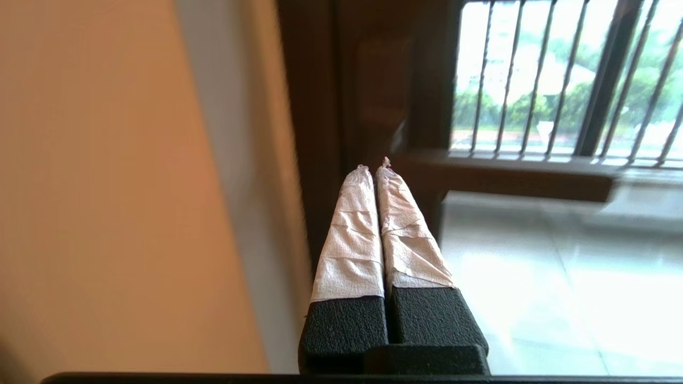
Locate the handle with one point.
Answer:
(512,180)

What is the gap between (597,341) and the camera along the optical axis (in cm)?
130.7

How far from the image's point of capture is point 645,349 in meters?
1.27

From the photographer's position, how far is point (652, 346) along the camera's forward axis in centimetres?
127.6

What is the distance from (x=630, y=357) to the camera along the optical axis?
124.4cm
